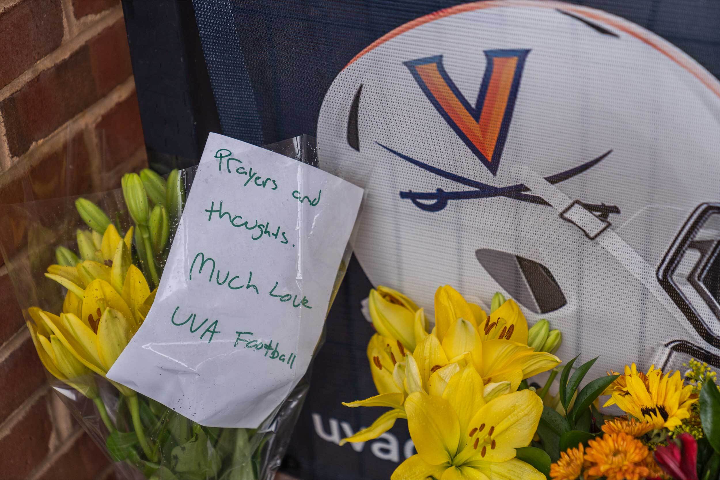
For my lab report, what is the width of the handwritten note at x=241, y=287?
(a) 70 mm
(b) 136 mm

(b) 136 mm

